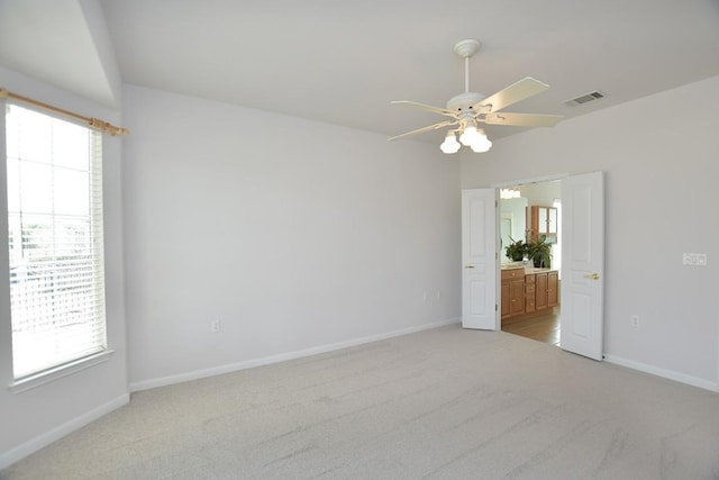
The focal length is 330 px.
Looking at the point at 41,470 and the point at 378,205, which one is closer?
the point at 41,470

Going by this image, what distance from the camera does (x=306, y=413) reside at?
102 inches

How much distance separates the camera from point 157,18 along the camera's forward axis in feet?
6.79

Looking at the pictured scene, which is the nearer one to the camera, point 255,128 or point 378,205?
point 255,128

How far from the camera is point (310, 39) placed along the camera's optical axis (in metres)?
2.28

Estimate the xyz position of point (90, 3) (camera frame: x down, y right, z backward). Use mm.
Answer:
(-1263, -1441, -1759)

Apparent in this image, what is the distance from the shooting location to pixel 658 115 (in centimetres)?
319

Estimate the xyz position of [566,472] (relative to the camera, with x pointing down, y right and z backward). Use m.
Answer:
(1.35, 1.20, -1.91)

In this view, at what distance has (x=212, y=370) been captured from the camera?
3.31 m

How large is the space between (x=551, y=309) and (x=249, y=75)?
245 inches

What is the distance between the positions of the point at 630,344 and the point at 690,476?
6.09 feet

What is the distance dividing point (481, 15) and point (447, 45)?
34cm

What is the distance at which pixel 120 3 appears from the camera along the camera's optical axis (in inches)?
75.7

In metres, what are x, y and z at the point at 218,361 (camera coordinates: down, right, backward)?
(1.24, -1.44, -3.35)

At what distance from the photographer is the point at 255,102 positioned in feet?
11.0

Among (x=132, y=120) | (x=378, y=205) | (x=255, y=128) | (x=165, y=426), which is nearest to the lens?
(x=165, y=426)

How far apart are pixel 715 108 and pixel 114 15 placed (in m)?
4.71

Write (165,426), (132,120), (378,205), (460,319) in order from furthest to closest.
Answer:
(460,319)
(378,205)
(132,120)
(165,426)

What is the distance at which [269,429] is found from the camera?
2.37 m

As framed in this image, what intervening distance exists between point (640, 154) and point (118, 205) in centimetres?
491

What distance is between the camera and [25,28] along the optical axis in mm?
1755

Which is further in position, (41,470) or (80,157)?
(80,157)

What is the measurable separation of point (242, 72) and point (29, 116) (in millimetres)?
1459
